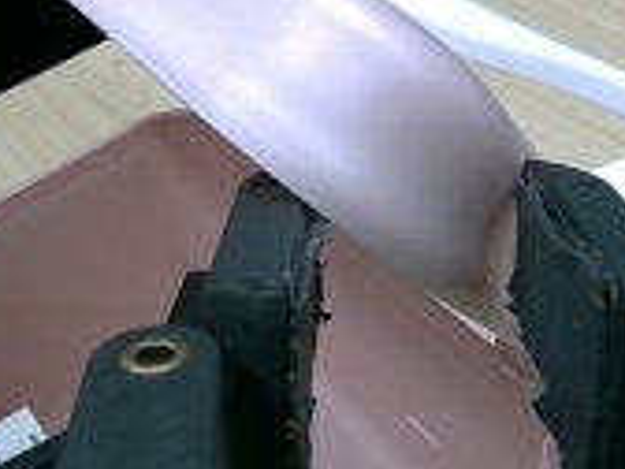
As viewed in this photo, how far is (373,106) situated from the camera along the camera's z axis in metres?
0.092

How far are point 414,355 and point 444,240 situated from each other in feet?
0.790

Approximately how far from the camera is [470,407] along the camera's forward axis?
31.1cm

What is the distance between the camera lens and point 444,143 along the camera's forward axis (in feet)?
0.309

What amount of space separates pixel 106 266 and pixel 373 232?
0.896 ft

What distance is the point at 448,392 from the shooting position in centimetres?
32.3

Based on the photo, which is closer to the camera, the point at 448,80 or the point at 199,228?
the point at 448,80

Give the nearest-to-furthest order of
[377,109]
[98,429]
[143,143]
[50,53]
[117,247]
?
[98,429] < [377,109] < [143,143] < [117,247] < [50,53]

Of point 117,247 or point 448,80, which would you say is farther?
point 117,247

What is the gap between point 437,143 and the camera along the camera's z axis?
0.094m

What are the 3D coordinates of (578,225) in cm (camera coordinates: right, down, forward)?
(2.9, -0.1, 8.6)

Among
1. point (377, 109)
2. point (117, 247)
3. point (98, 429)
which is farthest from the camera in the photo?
point (117, 247)

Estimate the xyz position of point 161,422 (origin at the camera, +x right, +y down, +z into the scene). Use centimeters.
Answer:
(-1.2, 1.4, 6.4)

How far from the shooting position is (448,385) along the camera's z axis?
0.319 meters

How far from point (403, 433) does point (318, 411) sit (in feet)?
0.132

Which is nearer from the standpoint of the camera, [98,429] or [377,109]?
[98,429]

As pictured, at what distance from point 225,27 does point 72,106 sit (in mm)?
485

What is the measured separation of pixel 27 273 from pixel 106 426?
28.1cm

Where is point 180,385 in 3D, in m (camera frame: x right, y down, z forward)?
(-0.011, 0.012, 0.068)

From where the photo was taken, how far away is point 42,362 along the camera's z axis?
35.8 cm

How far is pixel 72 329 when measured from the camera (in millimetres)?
359

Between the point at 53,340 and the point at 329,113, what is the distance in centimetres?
29.2

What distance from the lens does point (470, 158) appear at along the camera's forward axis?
96mm
